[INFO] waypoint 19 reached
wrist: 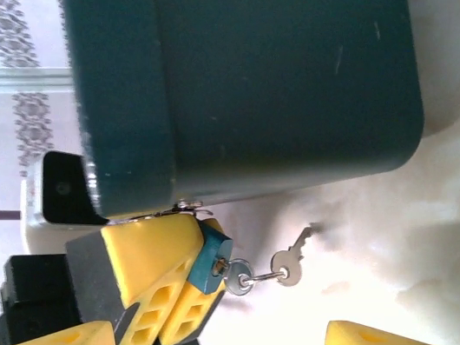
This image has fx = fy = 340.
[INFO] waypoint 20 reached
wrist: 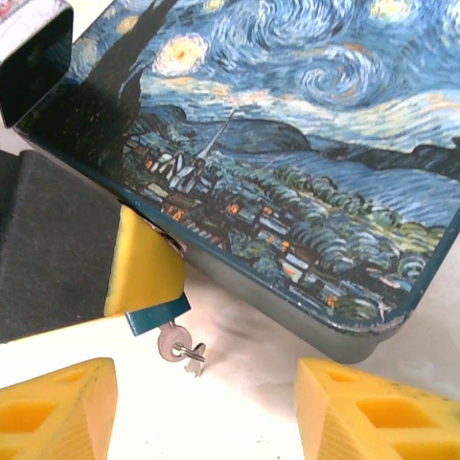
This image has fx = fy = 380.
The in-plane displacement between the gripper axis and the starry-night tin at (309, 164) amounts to 0.032 meters right and 0.041 meters up.
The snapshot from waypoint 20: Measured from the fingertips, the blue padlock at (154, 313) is 0.046 meters away.
